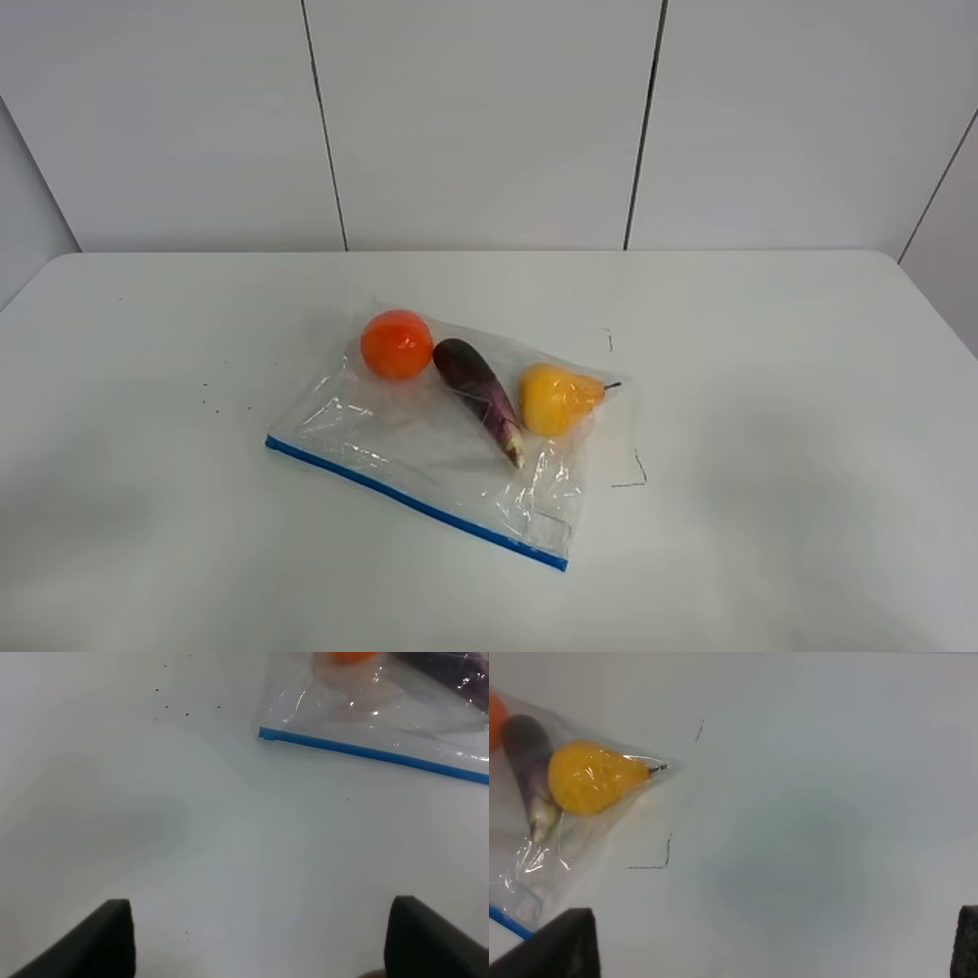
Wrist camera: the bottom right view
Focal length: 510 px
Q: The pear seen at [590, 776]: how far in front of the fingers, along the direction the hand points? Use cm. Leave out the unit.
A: 37.2
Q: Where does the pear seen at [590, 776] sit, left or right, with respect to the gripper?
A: left
